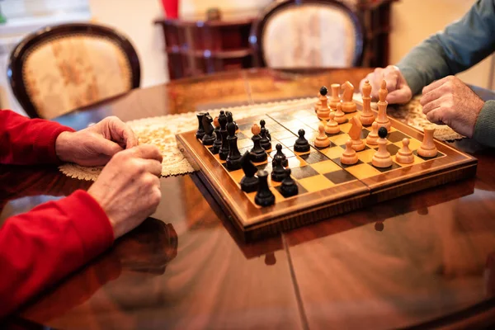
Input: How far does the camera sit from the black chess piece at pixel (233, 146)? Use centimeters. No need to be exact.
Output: 112 centimeters
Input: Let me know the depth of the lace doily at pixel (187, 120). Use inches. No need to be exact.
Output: 58 inches
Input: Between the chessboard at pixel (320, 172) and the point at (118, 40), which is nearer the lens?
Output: the chessboard at pixel (320, 172)
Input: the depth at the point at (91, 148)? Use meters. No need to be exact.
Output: 1.25 meters
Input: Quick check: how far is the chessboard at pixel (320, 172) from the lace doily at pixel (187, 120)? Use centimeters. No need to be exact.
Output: 49 centimeters
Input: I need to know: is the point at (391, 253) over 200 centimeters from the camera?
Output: no
